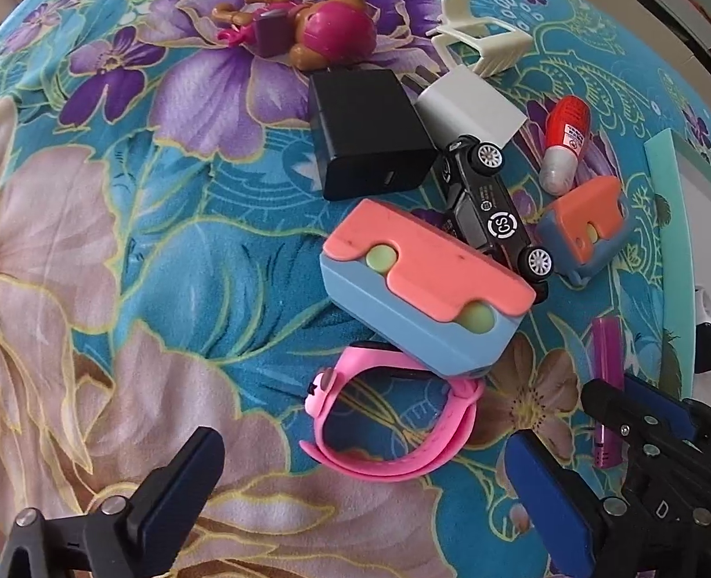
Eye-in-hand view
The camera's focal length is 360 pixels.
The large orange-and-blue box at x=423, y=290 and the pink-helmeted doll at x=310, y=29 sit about 0.128 m from each other.
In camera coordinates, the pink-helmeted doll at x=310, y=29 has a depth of 0.129 m.
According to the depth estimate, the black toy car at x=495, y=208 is 0.121 m from the camera.
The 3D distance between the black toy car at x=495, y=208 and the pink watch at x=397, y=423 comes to 0.089 m.
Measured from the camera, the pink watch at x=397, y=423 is 0.128 m away.
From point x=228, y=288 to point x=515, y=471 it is 0.119 m.
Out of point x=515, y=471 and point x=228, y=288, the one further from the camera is point x=228, y=288.
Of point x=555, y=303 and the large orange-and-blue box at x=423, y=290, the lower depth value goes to the large orange-and-blue box at x=423, y=290.
